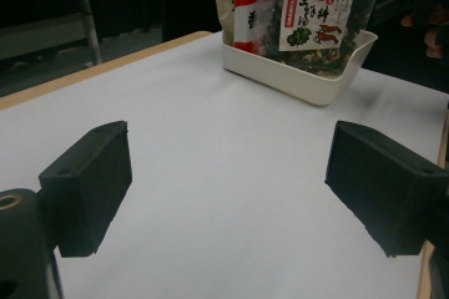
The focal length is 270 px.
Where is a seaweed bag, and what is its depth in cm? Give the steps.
Pixel: (301, 33)
Edges: (235, 38), (354, 38)
Apparent span = 354 − 235 = 119 px
Real span ≈ 19.2 cm
Depth = focal length × real span ÷ apparent span = 270 × 19.2 ÷ 119 = 43.6 cm
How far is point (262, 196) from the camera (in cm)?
28.6
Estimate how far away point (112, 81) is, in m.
0.459
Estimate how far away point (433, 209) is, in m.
0.073
